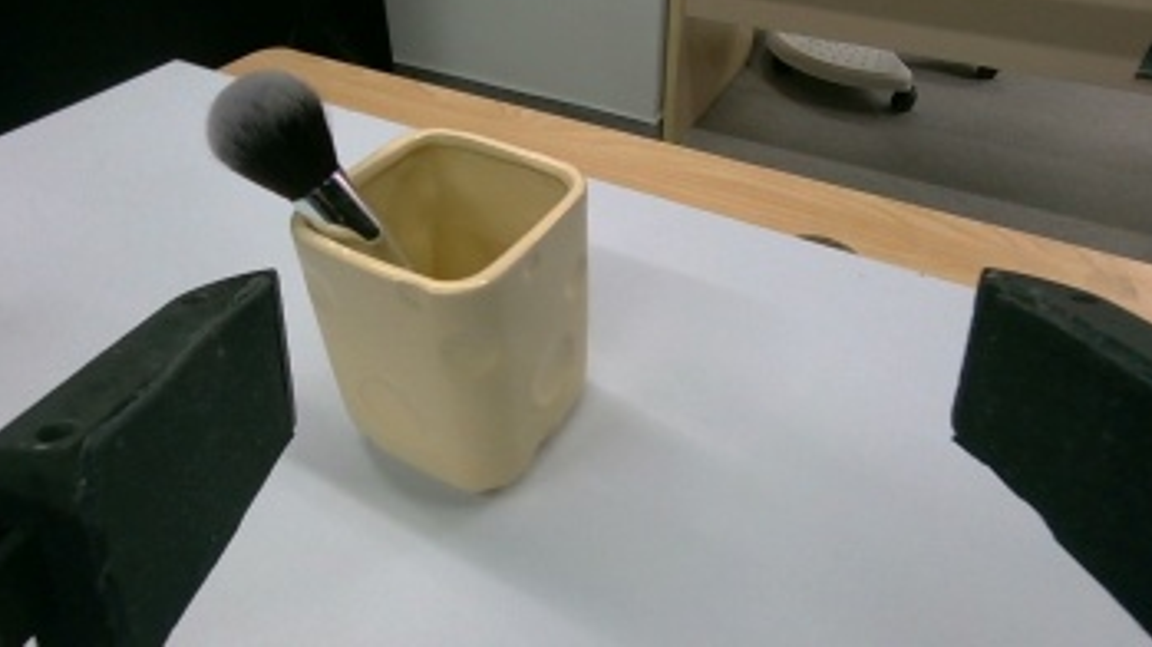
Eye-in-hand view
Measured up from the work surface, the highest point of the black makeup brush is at fifteen centimetres.
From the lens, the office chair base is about one hundred seventy-two centimetres away.
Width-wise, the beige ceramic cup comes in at nine centimetres.
